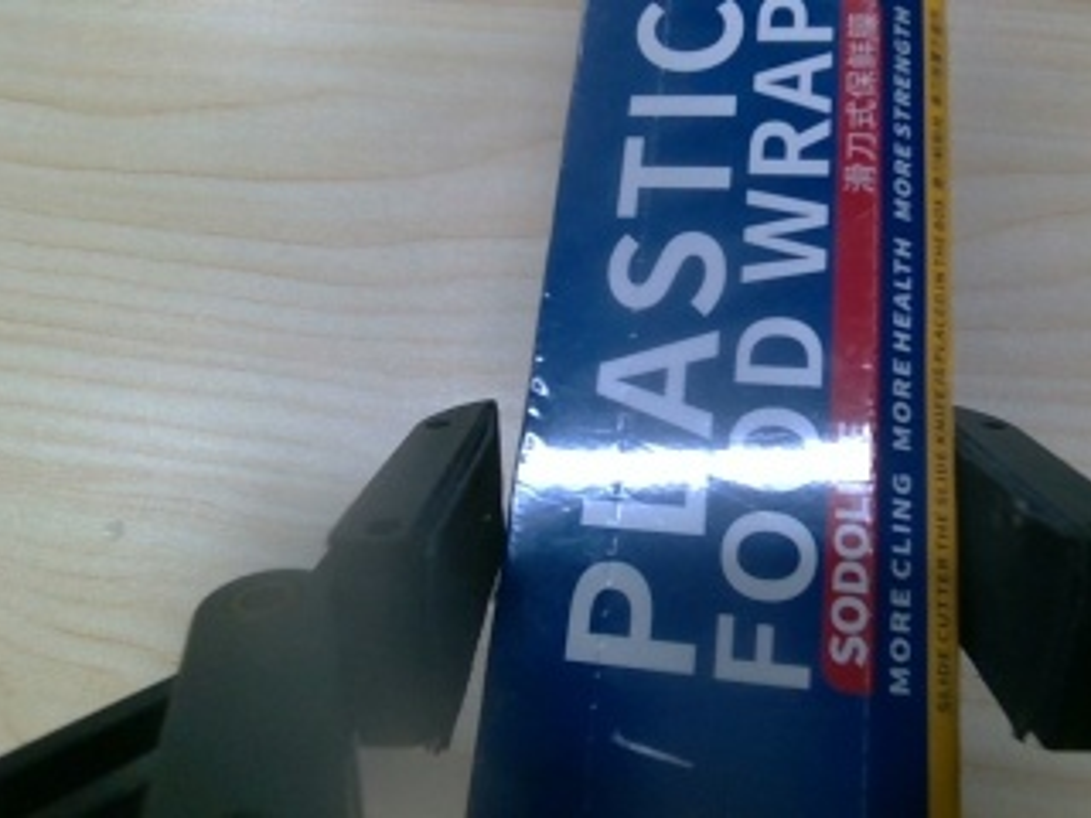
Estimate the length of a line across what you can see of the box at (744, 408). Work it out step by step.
Real size ≈ 4.8 cm
Opposite edges: (530, 408), (949, 408)
Size in pixels = 949 − 530 = 419 px
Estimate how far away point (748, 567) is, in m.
0.079
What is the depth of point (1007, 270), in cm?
14.6
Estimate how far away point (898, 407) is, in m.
0.082
